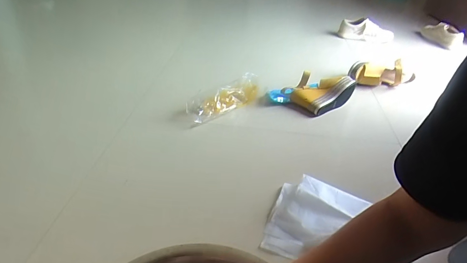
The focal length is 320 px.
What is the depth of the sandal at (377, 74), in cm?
121.0
